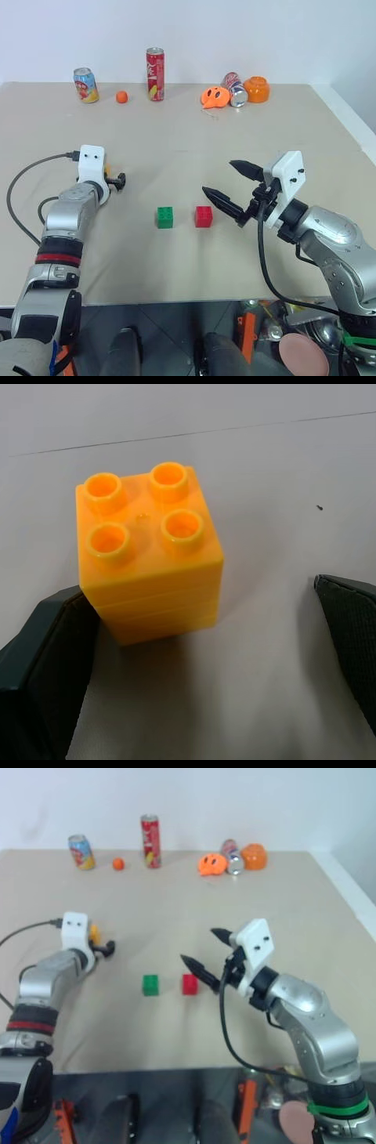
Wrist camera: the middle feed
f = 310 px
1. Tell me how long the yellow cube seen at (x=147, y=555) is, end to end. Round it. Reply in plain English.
The longest visible dimension of the yellow cube seen at (x=147, y=555) is 5 cm.
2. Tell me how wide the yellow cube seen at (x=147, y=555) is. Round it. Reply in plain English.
The yellow cube seen at (x=147, y=555) is roughly 3 cm across.
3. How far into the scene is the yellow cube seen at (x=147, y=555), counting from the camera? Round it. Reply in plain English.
The range from the camera to the yellow cube seen at (x=147, y=555) is 7 cm.
